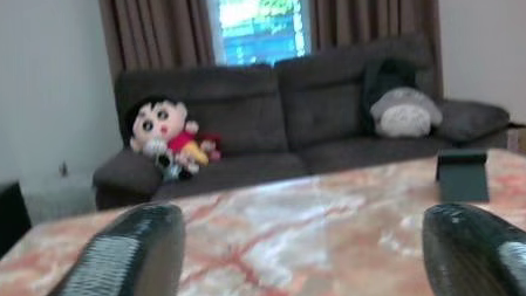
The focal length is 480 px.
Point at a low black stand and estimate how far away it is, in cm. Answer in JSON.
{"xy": [460, 167], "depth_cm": 69.9}
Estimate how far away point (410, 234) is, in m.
0.59
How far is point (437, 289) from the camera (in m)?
0.10
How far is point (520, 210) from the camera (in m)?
0.62
